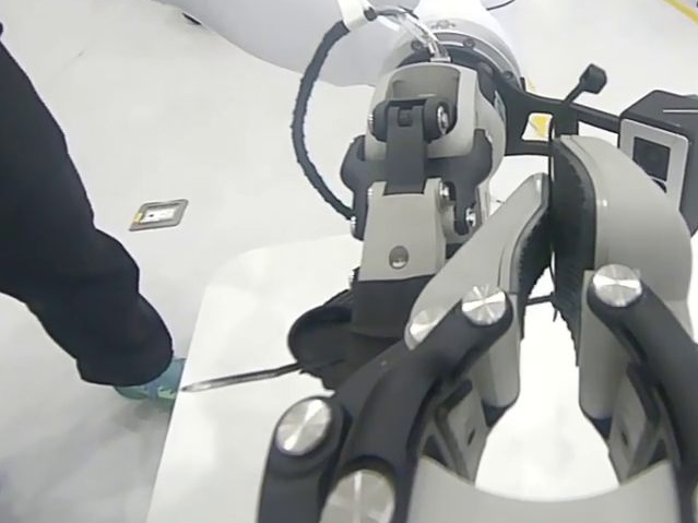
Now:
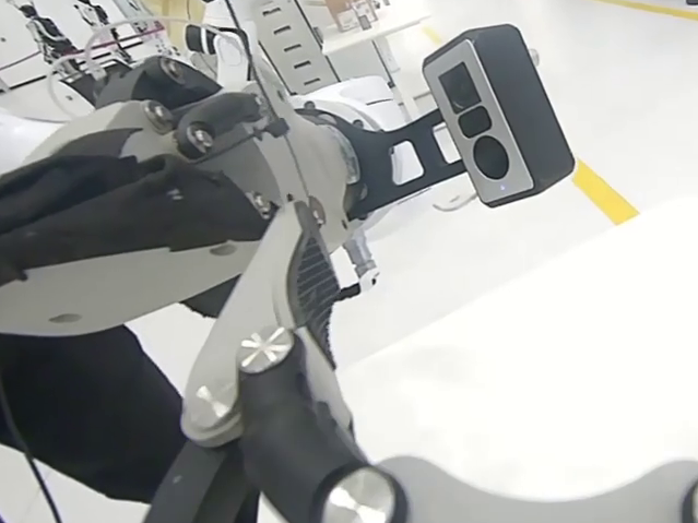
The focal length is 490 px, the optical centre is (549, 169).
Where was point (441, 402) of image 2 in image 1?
hidden
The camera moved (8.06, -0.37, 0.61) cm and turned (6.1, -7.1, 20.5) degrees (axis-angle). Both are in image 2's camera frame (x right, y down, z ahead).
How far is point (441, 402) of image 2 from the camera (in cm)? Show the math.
Match in image 1: hidden, so can't triangulate
Estimated depth ≈ 49.9 cm
